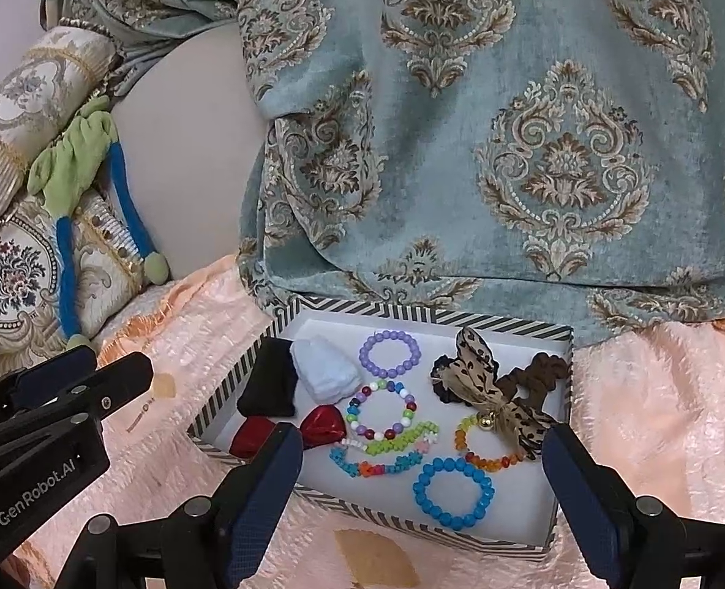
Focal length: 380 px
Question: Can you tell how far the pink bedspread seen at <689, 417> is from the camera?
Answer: The camera is 23.4cm from the pink bedspread seen at <689, 417>.

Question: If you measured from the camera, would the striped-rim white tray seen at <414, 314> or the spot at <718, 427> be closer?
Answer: The spot at <718, 427>, by the look of it.

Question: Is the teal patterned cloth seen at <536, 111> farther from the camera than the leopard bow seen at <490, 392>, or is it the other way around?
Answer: Farther: the teal patterned cloth

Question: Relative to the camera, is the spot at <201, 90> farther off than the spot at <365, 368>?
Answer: yes

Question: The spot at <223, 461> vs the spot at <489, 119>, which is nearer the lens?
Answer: The spot at <223, 461> is nearer.

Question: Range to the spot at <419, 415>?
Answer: It's about 33.1cm away.

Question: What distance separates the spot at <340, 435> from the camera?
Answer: Maybe 32.0cm.

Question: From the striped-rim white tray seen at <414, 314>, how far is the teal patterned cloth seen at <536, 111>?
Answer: I get 28.5cm.

